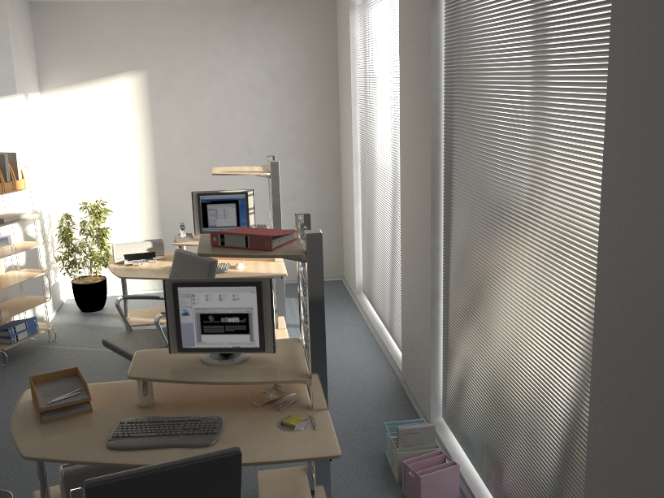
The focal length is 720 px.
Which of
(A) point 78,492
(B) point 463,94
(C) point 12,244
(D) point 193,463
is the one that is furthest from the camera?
(C) point 12,244

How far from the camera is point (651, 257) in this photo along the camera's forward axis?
6.61 feet

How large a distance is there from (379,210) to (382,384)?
1.62 m

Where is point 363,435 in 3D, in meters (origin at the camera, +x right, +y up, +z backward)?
(0.20, -1.18, -4.57)

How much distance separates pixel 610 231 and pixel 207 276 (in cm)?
314

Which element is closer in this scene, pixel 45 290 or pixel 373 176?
pixel 373 176

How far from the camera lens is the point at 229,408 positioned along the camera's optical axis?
3375mm

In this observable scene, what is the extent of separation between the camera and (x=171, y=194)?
7626mm

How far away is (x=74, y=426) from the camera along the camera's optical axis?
10.7 feet

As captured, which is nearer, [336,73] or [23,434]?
[23,434]

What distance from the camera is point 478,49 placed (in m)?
3.51

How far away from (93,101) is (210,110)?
115 centimetres

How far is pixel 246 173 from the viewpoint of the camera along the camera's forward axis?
5854mm

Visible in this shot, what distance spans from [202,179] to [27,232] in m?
1.82

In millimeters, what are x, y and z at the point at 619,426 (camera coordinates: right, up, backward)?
(905, -557, -2247)

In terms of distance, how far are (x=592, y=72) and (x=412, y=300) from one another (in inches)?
106

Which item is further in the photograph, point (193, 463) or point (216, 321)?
point (216, 321)

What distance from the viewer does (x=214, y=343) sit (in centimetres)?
348

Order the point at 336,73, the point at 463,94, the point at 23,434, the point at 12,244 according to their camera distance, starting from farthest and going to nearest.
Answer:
the point at 336,73, the point at 12,244, the point at 463,94, the point at 23,434

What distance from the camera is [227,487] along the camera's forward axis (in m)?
2.41

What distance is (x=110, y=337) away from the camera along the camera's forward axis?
16.1 feet

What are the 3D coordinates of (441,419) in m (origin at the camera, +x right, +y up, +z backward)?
(0.71, -1.10, -4.63)

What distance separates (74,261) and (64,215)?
485 mm
